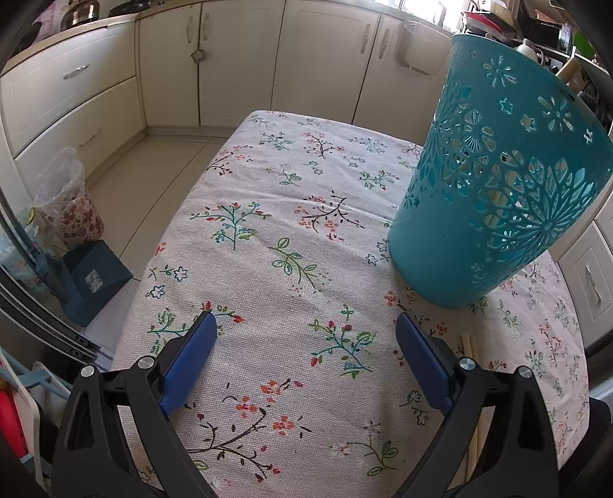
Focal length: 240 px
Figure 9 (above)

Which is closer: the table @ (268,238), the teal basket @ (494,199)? teal basket
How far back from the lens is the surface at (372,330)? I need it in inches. 5.1
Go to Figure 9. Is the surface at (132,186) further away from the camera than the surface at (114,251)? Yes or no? Yes
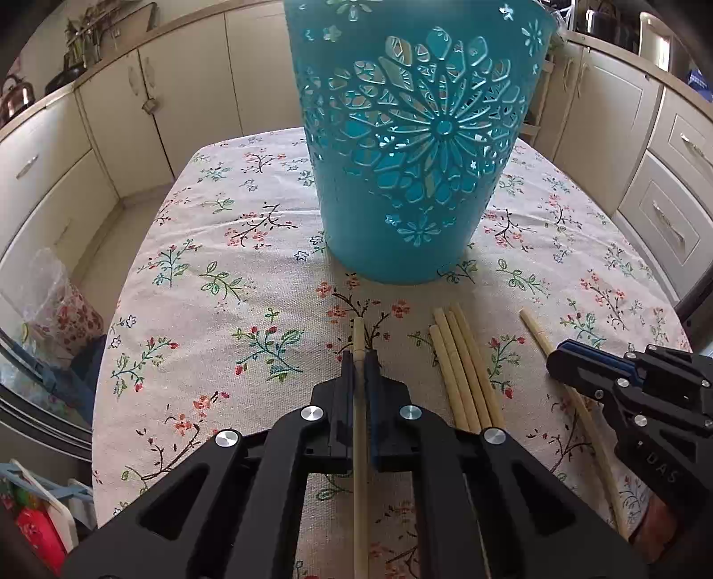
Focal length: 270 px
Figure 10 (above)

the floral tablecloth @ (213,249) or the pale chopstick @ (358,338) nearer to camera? pale chopstick
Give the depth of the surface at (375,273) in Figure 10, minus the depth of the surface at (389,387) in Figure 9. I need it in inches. 2.0
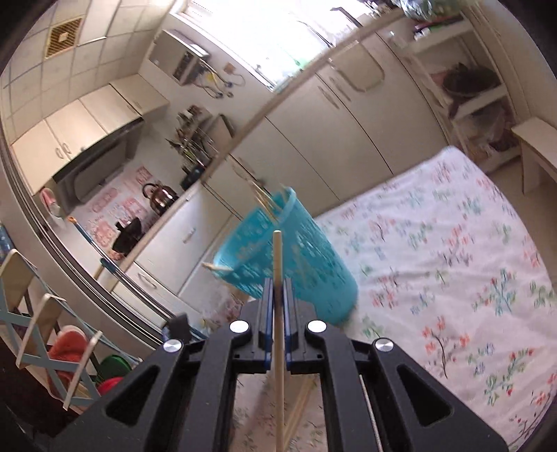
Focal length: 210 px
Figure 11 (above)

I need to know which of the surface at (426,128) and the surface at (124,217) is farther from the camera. surface at (124,217)
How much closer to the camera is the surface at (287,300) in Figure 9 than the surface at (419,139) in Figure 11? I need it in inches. 26.7
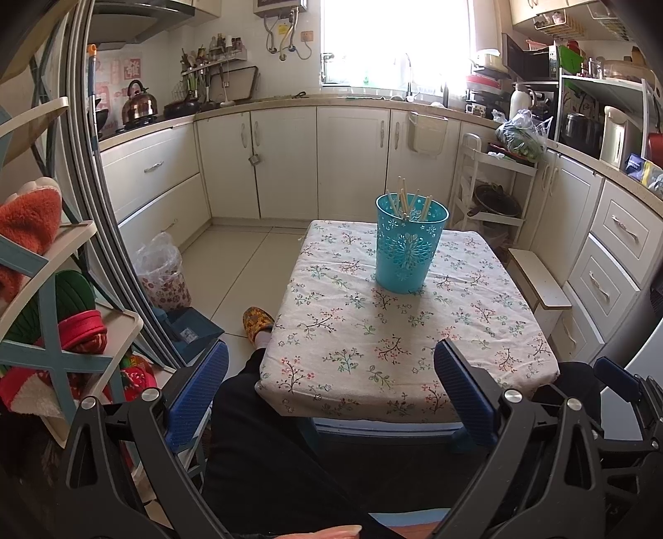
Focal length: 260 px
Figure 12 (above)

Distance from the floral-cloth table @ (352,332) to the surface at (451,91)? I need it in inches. 71.3
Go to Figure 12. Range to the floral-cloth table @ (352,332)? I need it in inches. 15.6
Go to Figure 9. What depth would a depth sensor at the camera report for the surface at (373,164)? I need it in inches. 9.9
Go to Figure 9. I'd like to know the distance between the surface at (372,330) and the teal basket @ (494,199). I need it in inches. 3.9
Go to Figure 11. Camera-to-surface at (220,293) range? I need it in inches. 41.8
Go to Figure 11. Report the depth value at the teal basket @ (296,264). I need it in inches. 8.2
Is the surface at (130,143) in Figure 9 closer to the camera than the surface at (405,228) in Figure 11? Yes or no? No
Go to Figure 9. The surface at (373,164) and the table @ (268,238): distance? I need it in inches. 6.5
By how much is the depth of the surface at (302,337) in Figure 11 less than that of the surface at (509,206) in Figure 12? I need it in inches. 38.1
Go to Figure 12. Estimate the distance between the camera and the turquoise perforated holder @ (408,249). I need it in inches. 16.0
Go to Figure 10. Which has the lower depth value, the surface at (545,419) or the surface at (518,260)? surface at (545,419)
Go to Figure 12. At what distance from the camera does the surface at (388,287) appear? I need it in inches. 18.8
